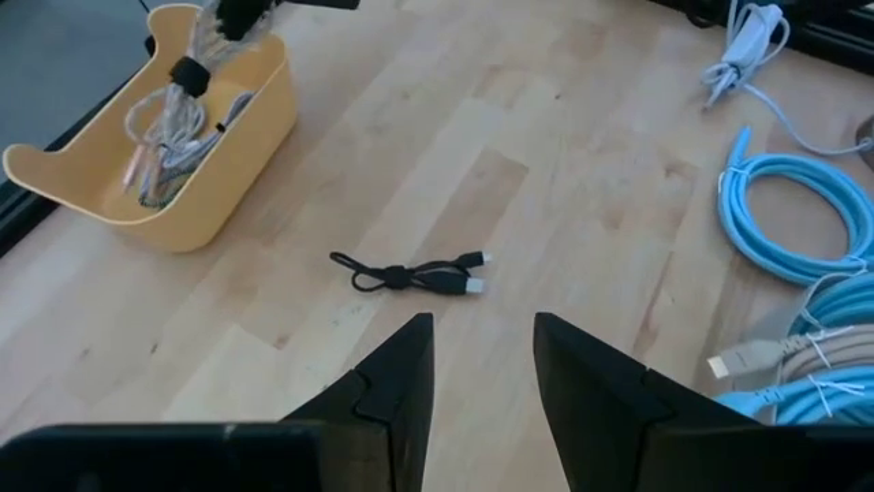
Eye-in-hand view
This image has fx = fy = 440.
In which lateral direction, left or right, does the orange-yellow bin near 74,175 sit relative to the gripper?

Left, as far as I can tell.

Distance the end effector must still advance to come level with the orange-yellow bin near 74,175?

Around 0.262 m to go.

